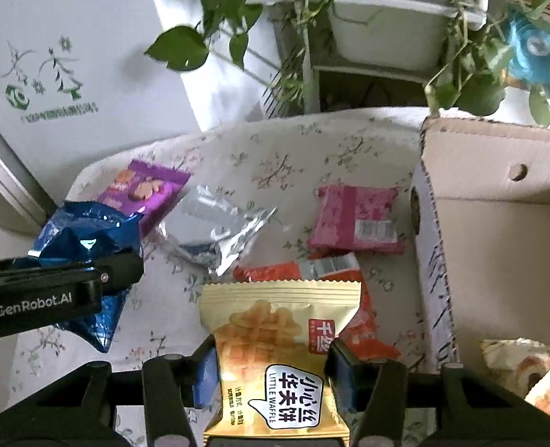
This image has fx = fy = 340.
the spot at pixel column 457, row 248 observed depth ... 240 mm.
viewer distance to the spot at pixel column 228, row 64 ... 420 mm.
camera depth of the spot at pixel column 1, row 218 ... 773 mm.
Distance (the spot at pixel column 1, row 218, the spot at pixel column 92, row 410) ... 1040 mm.
